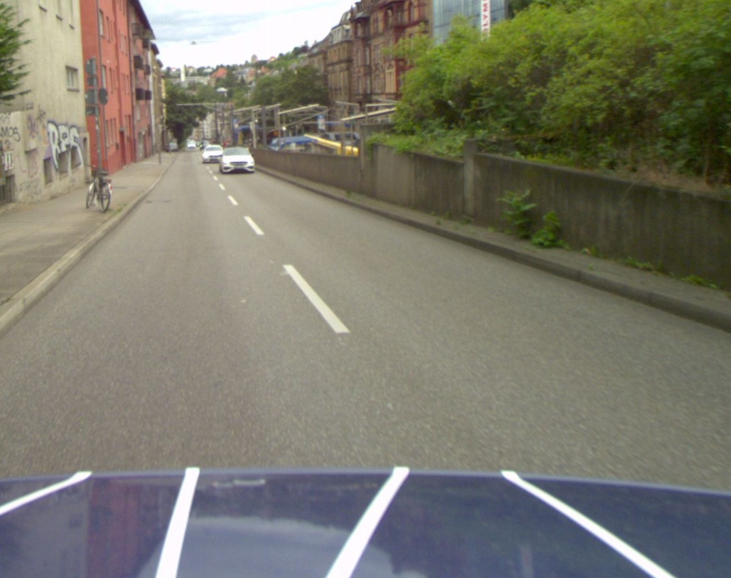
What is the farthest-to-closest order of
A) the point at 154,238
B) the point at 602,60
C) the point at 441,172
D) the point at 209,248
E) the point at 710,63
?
1. the point at 441,172
2. the point at 154,238
3. the point at 209,248
4. the point at 602,60
5. the point at 710,63

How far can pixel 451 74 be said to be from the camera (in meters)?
13.1

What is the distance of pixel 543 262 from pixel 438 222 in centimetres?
385

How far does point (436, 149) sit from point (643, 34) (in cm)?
504

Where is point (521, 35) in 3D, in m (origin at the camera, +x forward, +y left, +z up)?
(11.03, -2.56, 4.32)

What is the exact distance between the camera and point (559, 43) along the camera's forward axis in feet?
31.6

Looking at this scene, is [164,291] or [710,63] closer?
[710,63]

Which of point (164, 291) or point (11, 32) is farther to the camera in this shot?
point (11, 32)

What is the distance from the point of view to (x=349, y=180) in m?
18.4

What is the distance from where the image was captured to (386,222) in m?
13.5

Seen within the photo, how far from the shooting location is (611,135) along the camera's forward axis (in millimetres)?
8406

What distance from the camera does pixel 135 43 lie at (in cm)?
4596

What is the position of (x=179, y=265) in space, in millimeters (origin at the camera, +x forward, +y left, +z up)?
(8753, 2714, 271)

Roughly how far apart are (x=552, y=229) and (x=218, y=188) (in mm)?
17973

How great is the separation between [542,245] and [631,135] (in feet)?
6.13

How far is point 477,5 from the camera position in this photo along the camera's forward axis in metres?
52.4

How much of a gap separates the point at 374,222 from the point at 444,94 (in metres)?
3.22

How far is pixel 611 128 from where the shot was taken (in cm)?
794

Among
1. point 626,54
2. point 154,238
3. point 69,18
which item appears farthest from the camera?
point 69,18

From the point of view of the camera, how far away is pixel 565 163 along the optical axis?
10363 mm

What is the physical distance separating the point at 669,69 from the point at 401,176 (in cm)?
708

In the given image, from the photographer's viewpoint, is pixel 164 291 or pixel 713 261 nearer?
pixel 713 261

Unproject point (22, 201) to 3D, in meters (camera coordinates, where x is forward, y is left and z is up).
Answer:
(13.61, 8.39, 1.94)
